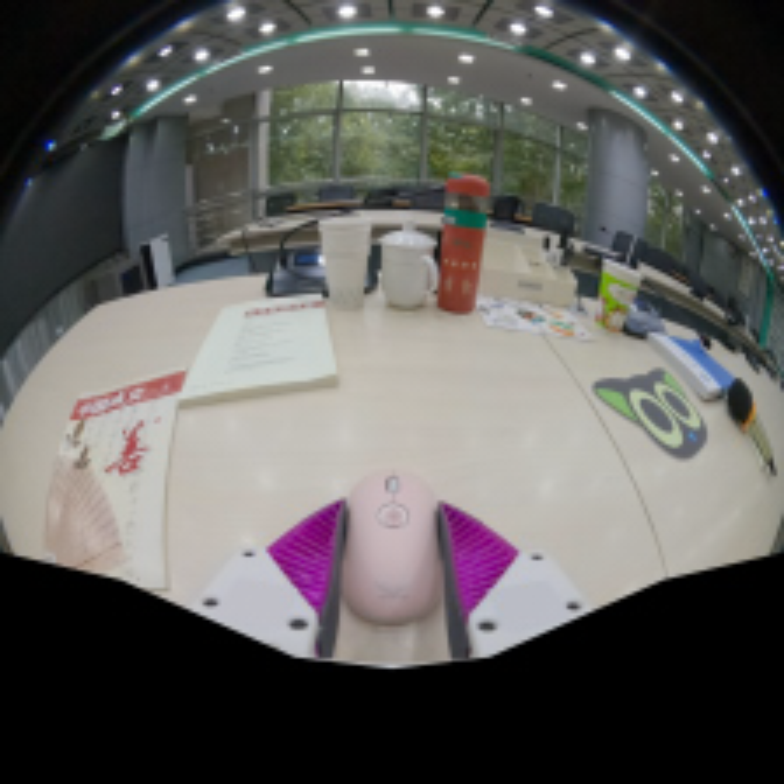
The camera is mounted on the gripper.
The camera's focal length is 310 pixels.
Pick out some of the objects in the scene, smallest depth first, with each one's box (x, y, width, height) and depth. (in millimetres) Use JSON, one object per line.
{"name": "white paper document", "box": [182, 294, 154, 112], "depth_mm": 354}
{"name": "red bottle", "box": [438, 175, 52, 140], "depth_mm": 362}
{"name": "white paper cup", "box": [318, 217, 53, 91], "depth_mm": 395}
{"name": "green snack container", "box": [595, 259, 45, 73], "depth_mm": 401}
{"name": "white lidded mug", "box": [378, 220, 60, 88], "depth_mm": 407}
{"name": "sticker sheet", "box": [476, 298, 116, 42], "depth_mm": 481}
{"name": "beige box", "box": [480, 234, 98, 74], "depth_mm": 547}

